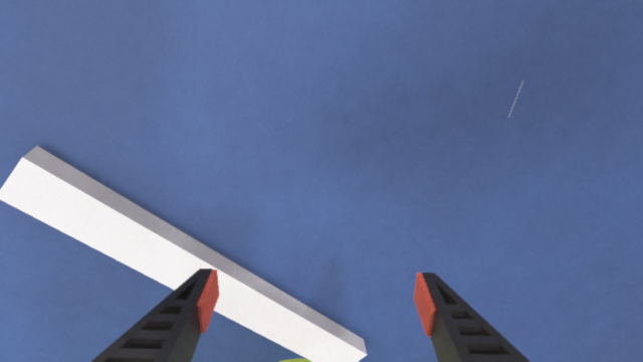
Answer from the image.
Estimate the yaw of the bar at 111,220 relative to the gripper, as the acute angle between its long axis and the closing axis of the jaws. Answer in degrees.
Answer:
approximately 43°
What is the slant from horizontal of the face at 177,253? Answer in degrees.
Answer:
approximately 1°
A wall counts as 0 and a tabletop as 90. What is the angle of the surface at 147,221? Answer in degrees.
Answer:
approximately 1°
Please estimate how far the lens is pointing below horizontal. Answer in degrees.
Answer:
approximately 60°
